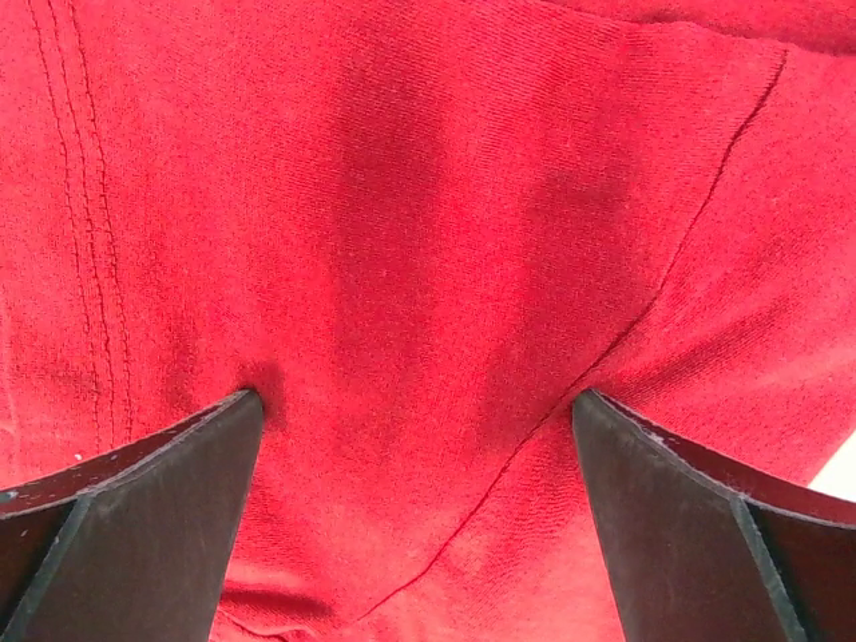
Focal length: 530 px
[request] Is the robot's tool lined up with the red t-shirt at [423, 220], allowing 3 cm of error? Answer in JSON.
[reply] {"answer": false}
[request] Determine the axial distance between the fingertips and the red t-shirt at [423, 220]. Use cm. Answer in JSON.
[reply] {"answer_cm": 2.0}
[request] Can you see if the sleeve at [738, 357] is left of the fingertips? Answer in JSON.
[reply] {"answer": false}
